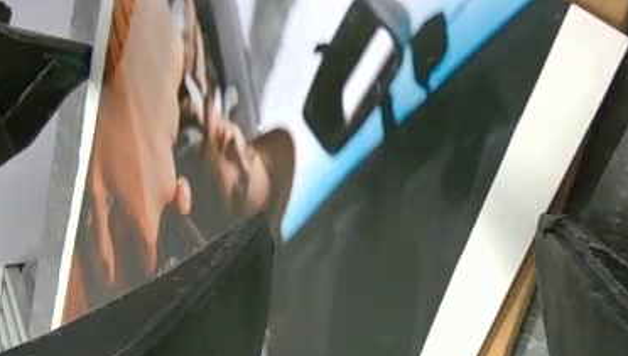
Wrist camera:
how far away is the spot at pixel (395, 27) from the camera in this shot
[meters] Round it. 0.19 metres
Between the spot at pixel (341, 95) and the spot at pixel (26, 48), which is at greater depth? The spot at pixel (26, 48)
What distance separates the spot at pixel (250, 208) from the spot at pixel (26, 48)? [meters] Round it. 0.16 metres
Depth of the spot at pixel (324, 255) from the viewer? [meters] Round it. 0.22 metres
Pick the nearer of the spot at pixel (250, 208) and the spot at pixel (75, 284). The spot at pixel (250, 208)
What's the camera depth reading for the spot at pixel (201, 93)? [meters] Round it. 0.30 metres
